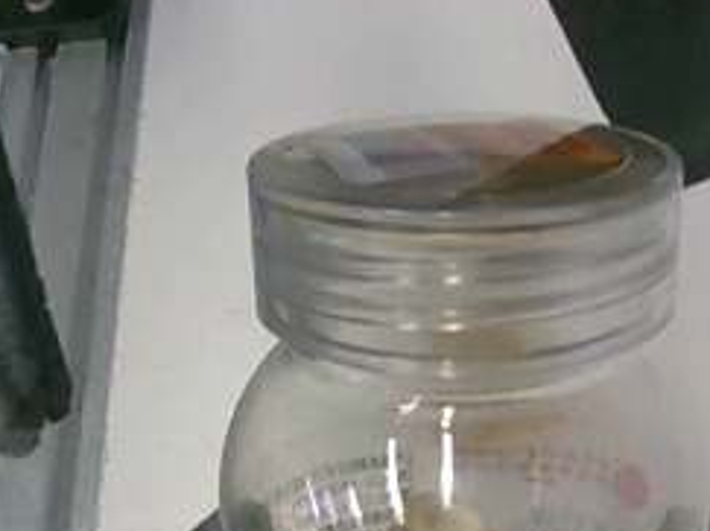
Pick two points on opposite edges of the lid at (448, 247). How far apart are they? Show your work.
Actual span ≈ 3.7 cm
Edge pixels: (255, 254), (675, 239)
Span in the image = √((675 − 255)² + (254 − 239)²) = 420 px
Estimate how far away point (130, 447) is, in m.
0.387
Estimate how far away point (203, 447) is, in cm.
38.4
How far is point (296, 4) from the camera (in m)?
0.465
